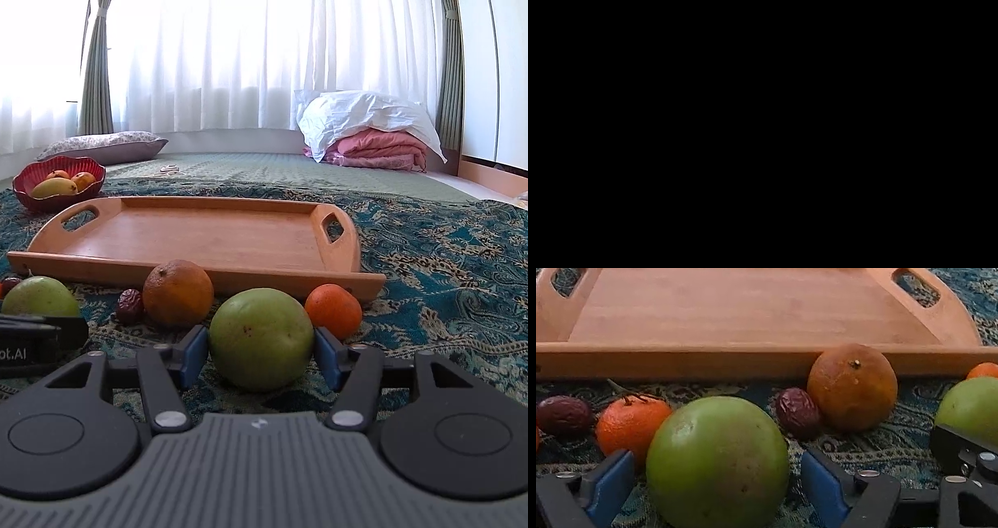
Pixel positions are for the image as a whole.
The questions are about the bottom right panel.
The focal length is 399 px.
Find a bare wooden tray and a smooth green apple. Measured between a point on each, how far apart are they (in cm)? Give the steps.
Bare wooden tray: at (734, 300), depth ≈ 33.9 cm
Smooth green apple: at (718, 468), depth ≈ 12.6 cm
Difference across the image ≈ 8.6 cm
Depth difference = 33.9 − 12.6 = 21.3 cm
Total distance = √(difference across the image² + depth difference²) = √(8.6² + 21.3²) = 23.0 cm
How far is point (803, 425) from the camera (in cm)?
20.1
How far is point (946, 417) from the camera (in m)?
0.18
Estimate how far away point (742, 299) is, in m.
0.34
